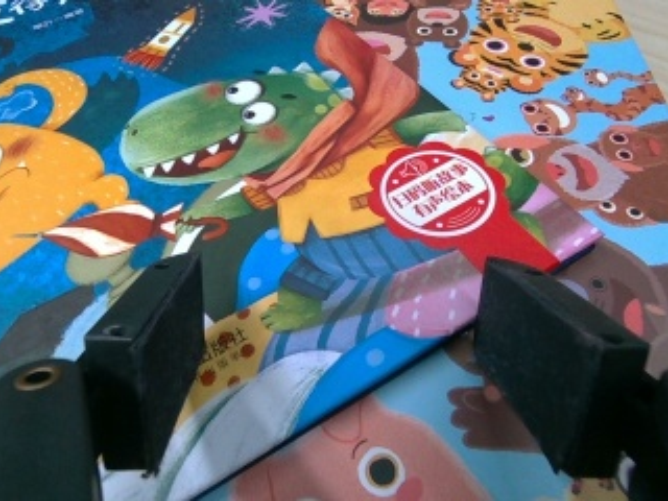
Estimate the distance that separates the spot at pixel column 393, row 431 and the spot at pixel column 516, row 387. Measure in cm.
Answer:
The distance is about 3.1 cm.
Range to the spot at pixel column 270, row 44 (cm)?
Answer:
It's 17.3 cm away.
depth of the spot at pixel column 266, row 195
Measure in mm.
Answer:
Close to 118 mm.
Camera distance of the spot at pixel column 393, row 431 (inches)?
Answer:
Its depth is about 3.9 in.
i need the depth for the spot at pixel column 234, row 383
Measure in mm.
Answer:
Close to 92 mm.
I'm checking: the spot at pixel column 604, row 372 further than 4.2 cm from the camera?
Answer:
Yes.
